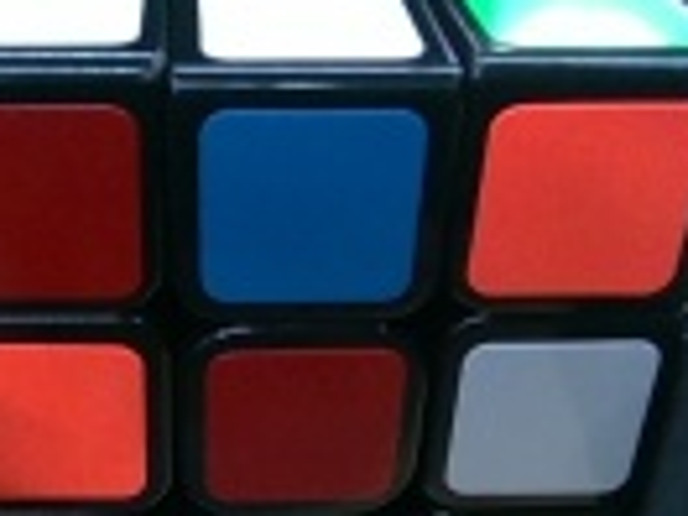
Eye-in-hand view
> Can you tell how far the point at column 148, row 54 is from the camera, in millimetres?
About 72 mm from the camera.
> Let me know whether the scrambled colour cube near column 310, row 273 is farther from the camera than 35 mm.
Yep.
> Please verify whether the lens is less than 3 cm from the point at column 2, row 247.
Nope.
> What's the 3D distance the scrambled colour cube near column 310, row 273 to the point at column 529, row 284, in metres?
I get 0.016 m.
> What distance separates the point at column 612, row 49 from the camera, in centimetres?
About 7.7 cm from the camera.
